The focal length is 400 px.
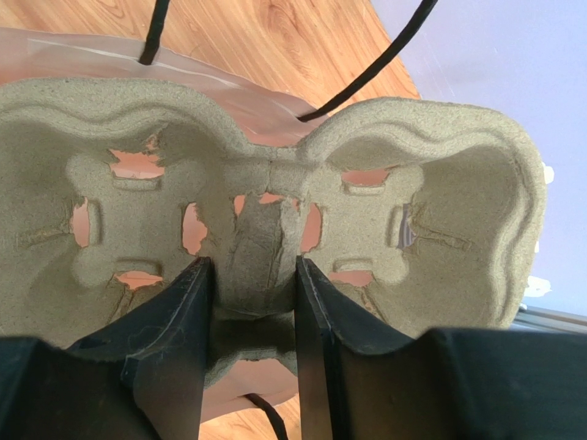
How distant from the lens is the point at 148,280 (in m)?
0.161

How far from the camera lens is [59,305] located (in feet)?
0.475

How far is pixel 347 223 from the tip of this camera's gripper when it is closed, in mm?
49

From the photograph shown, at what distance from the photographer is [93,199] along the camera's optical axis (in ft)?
0.489

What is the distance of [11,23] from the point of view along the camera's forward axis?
0.319 metres

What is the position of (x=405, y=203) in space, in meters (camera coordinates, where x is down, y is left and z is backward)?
(-0.007, -0.048, -0.177)

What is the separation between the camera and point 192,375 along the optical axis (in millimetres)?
104

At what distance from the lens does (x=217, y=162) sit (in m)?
0.122

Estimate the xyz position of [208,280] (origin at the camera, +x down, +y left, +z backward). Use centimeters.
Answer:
(2.0, 2.8, -12.7)

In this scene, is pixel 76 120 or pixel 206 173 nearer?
pixel 76 120

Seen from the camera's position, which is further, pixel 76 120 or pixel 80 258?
pixel 80 258

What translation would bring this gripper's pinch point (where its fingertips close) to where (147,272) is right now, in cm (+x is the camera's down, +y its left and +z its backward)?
(0.6, 4.4, -1.2)

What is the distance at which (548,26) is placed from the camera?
46.7cm

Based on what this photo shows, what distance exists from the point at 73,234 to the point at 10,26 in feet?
0.951

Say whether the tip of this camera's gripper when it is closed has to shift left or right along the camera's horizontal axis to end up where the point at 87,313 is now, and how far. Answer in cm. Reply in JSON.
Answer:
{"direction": "left", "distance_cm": 6.5}

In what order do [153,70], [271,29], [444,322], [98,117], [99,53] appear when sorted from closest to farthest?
[98,117], [444,322], [99,53], [153,70], [271,29]

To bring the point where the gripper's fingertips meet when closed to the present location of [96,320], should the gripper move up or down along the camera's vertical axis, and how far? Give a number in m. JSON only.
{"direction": "down", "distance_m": 0.024}

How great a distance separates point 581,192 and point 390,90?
297 millimetres

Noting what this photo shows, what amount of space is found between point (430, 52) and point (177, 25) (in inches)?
13.89

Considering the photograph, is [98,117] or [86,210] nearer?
[98,117]

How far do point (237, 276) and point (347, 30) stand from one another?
0.510 m

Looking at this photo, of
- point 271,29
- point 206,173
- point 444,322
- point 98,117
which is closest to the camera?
point 98,117

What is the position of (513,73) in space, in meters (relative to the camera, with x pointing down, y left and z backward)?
(-0.185, -0.274, -0.524)

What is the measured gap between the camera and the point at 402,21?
1.839 ft

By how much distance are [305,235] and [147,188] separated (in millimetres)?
69

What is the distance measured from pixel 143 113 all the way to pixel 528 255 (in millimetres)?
145

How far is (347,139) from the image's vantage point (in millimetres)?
124
